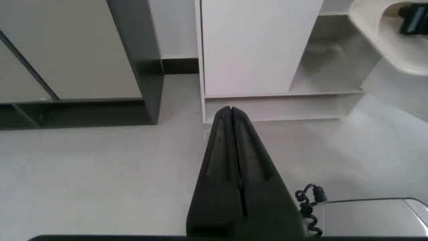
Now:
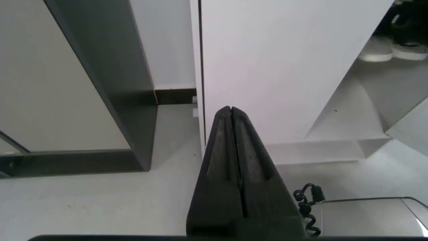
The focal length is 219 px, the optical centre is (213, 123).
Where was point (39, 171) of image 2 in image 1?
[64, 123]
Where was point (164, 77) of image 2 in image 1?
[170, 48]
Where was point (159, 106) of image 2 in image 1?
[165, 76]
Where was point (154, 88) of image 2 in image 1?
[161, 57]
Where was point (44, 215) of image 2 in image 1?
[69, 158]
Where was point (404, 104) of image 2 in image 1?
[372, 58]
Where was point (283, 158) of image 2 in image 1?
[273, 115]
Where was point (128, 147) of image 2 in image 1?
[141, 97]
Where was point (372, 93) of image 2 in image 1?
[349, 56]
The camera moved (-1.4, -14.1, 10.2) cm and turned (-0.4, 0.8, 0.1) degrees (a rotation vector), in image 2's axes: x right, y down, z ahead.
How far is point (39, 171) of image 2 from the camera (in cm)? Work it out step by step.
In image 1: (64, 123)
Lens distortion: small
With the camera's turn undone = (64, 123) rotated by (0.4, -0.8, -0.1) degrees = (59, 122)
Shift in y = 122 − 171 = -49 px
Pixels from centre = 122 − 123 = -1 px
Depth = (focal length × move down − pixels from centre × move ahead) ÷ shift = (219 × (-14.1) − (-1) × 10.2) ÷ (-49) = (-3087.9 − (-10.2)) ÷ (-49) = -3077.7 ÷ (-49) = 62.8 cm
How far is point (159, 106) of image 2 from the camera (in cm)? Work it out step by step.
In image 1: (165, 76)
Lens distortion: small
With the camera's turn undone = (165, 76) rotated by (0.4, -0.8, -0.1) degrees = (162, 74)
Shift in y = 74 − 106 = -32 px
Pixels from centre = 74 − 123 = -49 px
Depth = (focal length × move down − pixels from centre × move ahead) ÷ shift = (219 × (-14.1) − (-49) × 10.2) ÷ (-32) = (-3087.9 − (-499.8)) ÷ (-32) = -2588.1 ÷ (-32) = 80.9 cm
